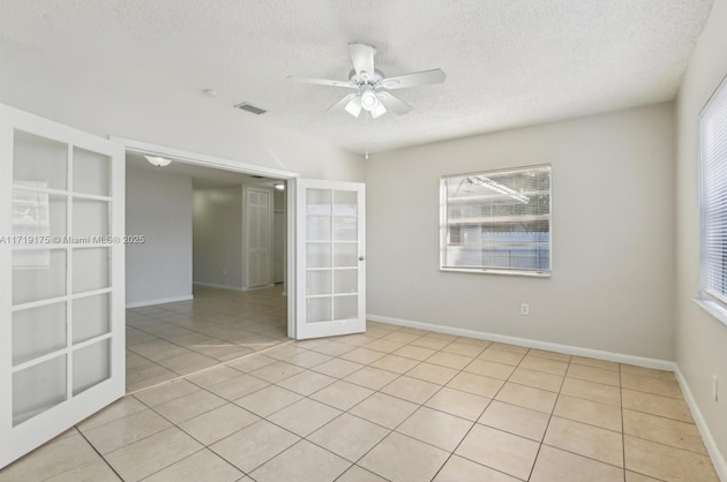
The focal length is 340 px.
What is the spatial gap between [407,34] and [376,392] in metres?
2.63

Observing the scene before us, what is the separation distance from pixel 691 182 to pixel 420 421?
8.66 feet

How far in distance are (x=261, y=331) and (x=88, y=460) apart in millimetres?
2669

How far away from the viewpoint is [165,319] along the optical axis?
5234mm

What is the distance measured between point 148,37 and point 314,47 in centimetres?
106

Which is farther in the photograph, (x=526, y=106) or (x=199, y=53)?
(x=526, y=106)

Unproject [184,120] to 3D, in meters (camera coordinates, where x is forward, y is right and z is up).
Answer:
(3.05, -1.63, 1.09)

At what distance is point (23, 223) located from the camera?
2016mm

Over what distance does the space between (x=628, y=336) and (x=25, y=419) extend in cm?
483

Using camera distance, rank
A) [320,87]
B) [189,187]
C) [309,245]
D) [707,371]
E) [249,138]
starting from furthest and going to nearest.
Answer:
[189,187], [309,245], [249,138], [320,87], [707,371]

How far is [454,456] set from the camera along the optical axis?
77.0 inches

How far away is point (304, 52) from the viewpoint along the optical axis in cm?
233

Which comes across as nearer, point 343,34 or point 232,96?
point 343,34

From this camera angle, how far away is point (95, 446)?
6.74ft

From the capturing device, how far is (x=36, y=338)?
2.10 metres

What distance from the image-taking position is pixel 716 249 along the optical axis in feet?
6.73

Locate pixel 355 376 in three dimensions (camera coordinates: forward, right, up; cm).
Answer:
(309, -7, -125)

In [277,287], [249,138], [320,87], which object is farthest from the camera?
[277,287]

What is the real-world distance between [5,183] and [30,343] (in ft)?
3.16

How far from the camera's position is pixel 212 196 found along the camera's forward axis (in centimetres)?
878

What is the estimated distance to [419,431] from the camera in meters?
2.20

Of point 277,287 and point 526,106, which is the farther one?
point 277,287

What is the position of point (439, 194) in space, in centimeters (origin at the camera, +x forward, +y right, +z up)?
(450, 101, 63)
